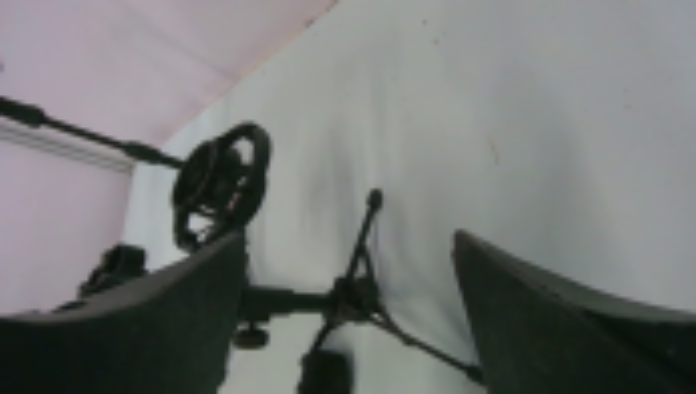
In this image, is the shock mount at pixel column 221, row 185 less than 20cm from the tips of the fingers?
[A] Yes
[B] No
A
